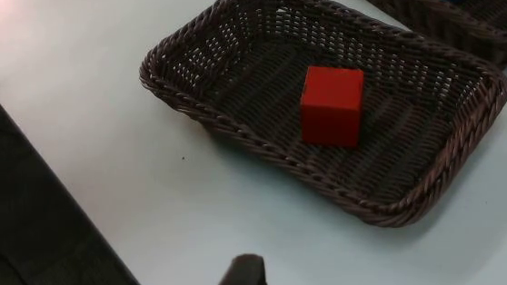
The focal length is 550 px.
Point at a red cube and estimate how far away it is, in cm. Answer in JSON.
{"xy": [332, 91], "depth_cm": 47.0}
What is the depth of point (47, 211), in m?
1.360
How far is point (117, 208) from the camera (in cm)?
47.8
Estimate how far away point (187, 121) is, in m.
0.542
